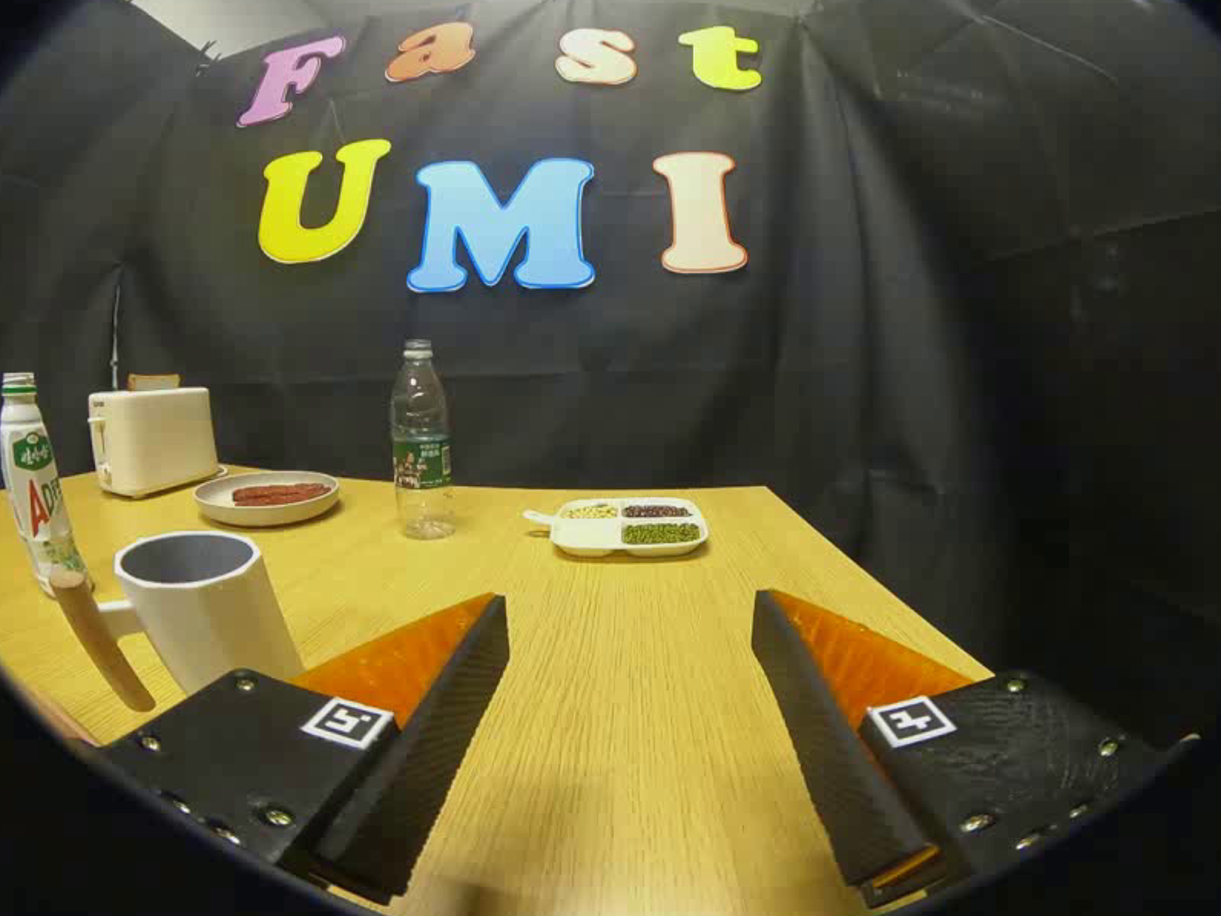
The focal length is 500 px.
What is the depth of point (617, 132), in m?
0.855
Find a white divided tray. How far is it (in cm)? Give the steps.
Position in the image: (583, 534)
Opposite edges: (550, 528), (706, 525)
Size in pixels = √((706 − 550)² + (528 − 525)²) = 156 px
Actual size ≈ 15.0 cm
Depth = focal length × actual size ÷ size in pixels = 500 × 15.0 ÷ 156 = 48.1 cm
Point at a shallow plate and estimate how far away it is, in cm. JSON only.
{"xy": [215, 493], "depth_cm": 48.4}
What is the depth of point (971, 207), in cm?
52.6
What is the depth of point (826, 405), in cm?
82.7
